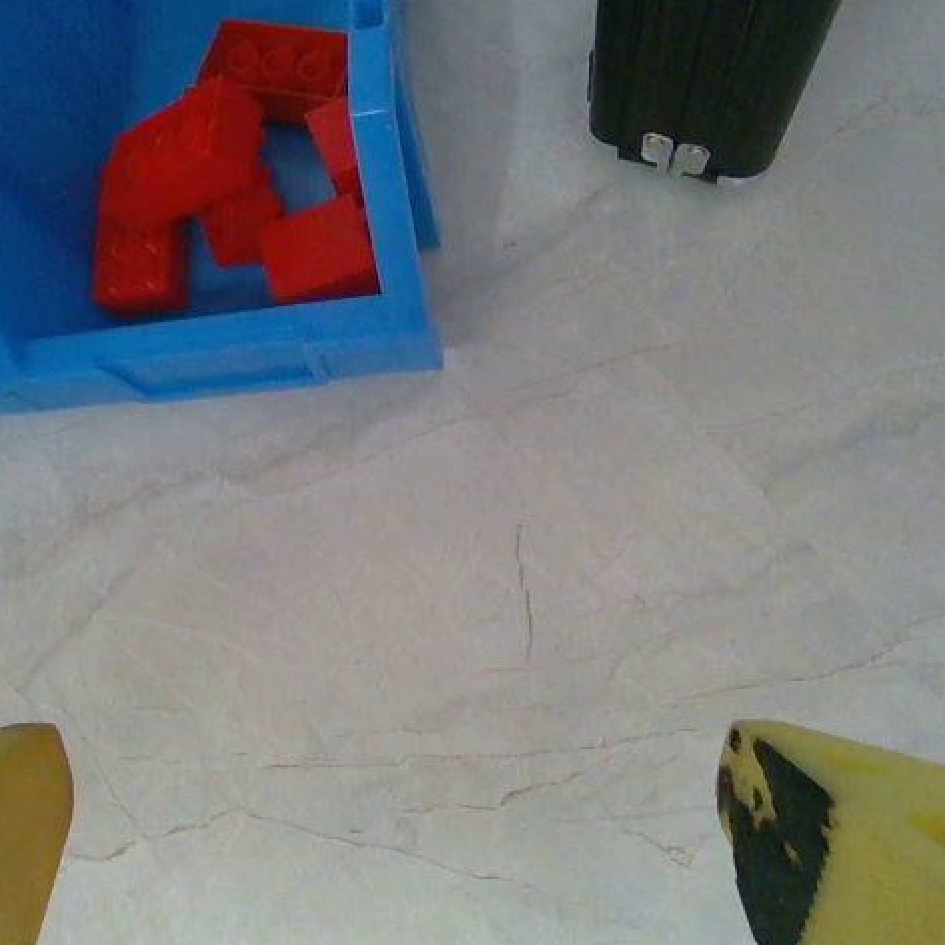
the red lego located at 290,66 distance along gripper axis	0.29 m
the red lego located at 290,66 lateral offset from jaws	left by 0.04 m
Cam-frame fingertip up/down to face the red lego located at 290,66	up
